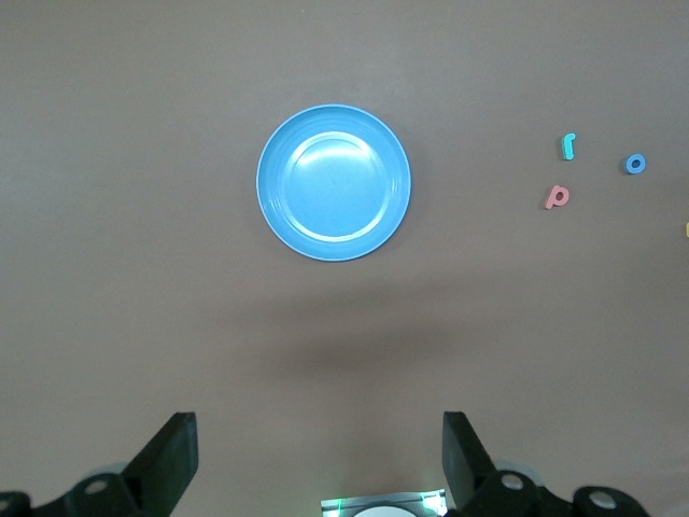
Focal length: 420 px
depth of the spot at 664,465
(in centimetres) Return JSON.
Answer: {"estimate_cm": 63.0}
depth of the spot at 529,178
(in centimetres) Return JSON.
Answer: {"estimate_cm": 55.4}
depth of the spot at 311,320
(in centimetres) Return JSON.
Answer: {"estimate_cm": 59.5}
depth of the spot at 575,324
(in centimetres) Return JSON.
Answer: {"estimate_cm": 59.1}
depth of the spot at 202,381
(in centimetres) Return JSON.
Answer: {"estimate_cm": 61.6}
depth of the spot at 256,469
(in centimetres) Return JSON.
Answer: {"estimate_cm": 64.3}
